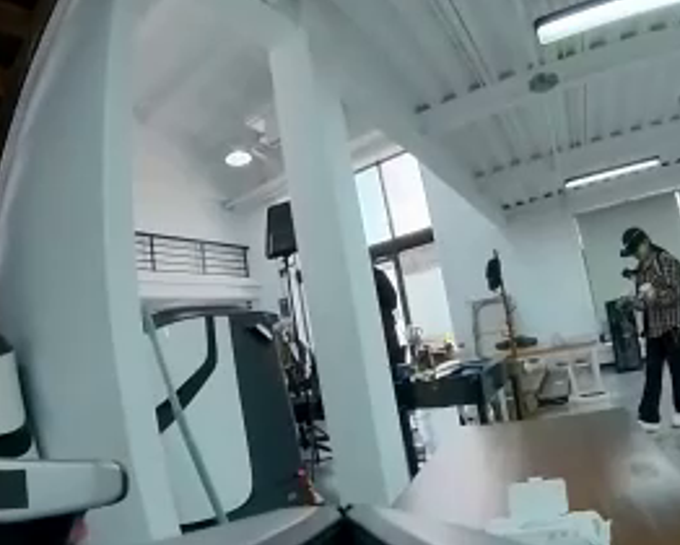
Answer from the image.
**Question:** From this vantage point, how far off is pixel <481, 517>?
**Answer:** about 62 centimetres

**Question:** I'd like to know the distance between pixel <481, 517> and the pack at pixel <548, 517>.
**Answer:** about 18 centimetres

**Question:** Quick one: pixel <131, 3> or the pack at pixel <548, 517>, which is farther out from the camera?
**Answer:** pixel <131, 3>

